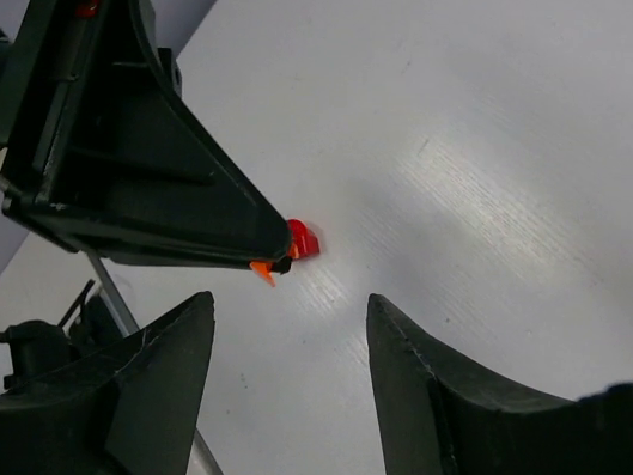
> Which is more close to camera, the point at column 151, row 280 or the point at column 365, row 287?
the point at column 365, row 287
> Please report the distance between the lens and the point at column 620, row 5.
38.1 centimetres
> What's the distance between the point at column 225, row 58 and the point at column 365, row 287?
35.0 centimetres
